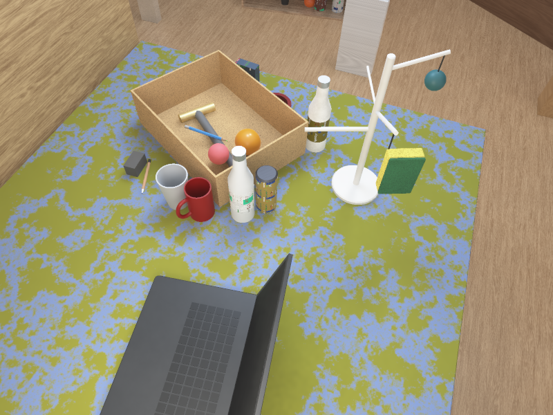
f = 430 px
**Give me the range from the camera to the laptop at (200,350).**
89.0 cm.

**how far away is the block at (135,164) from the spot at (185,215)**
It's about 21.9 cm.

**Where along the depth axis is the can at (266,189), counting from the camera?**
Its depth is about 102.1 cm.

